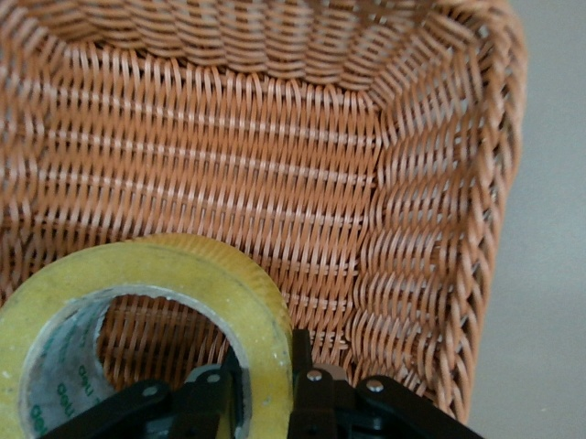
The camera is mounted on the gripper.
Between the roll located at (184, 293) and the surface at (251, 130), which is at greater depth? Answer in a sentence.

Between the roll located at (184, 293) and the surface at (251, 130), the object deeper in the scene is the surface at (251, 130).

Between the surface at (197, 273) and the surface at (513, 124), which is at greater depth? Answer in a sentence.

Between the surface at (197, 273) and the surface at (513, 124), the object deeper in the scene is the surface at (513, 124).

Between the surface at (495, 221) and the surface at (50, 60), which is at greater depth? Answer in a sentence.

Between the surface at (495, 221) and the surface at (50, 60), the object deeper in the scene is the surface at (50, 60).

How much distance separates the camera from the surface at (489, 54)? Answer in a sentence.

From where the picture was taken, the surface at (489, 54) is about 142 mm away.

Q: distance between the roll located at (184, 293) and the surface at (489, 54)? Answer in a sentence.

Taking depth into account, the roll located at (184, 293) and the surface at (489, 54) are 149 mm apart.

